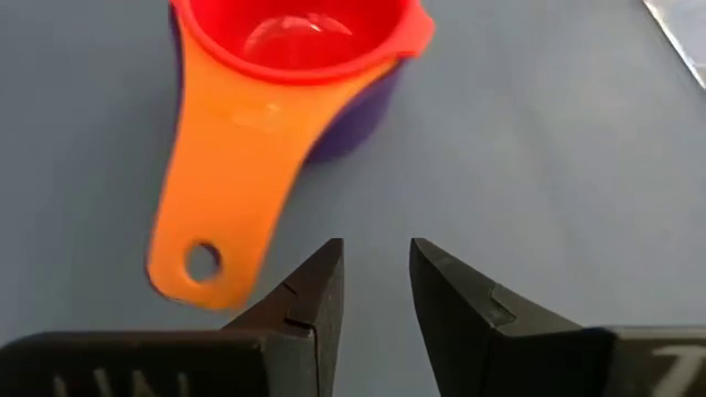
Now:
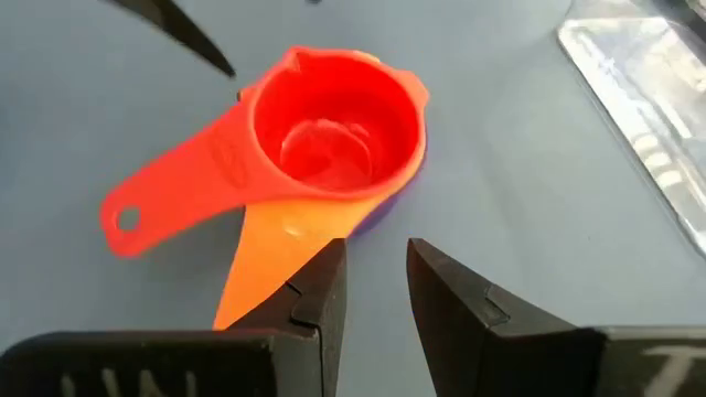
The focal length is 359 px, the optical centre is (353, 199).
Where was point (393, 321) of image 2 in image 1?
[401, 333]
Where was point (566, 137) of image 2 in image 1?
[630, 102]
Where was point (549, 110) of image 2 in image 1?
[609, 68]
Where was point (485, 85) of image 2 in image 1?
[528, 35]
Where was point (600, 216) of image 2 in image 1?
[674, 204]
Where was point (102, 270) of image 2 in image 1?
[28, 257]
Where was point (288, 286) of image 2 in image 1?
on the gripper
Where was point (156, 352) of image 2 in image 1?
on the gripper
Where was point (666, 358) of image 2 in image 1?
on the gripper
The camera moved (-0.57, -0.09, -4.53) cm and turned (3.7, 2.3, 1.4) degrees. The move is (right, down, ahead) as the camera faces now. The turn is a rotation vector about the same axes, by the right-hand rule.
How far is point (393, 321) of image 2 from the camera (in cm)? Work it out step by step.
Same point in image 1: (401, 333)
Lens distortion: small
With the camera's turn undone = (401, 333) rotated by (-3.7, -2.3, -1.4) degrees = (391, 358)
Parallax in y = 358 − 321 = 37 px
Pixels from centre = 358 − 199 = 159 px
Depth = (focal length × move down − pixels from centre × move ahead) / parallax = (359 × (-0.09) − 159 × (-4.53)) / 37 = (-32.31 − (-720.27)) / 37 = 687.96 / 37 = 18.6 cm
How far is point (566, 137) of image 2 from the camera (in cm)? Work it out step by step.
Same point in image 1: (630, 102)
Lens distortion: small
With the camera's turn undone = (630, 102) rotated by (-3.7, -2.3, -1.4) degrees = (602, 123)
Parallax in x = 602 − 566 = 36 px
Pixels from centre = 602 − 353 = 249 px
Depth = (focal length × move right − pixels from centre × move ahead) / parallax = (359 × (-0.57) − 249 × (-4.53)) / 36 = (-204.63 − (-1127.97)) / 36 = 923.34 / 36 = 25.6 cm
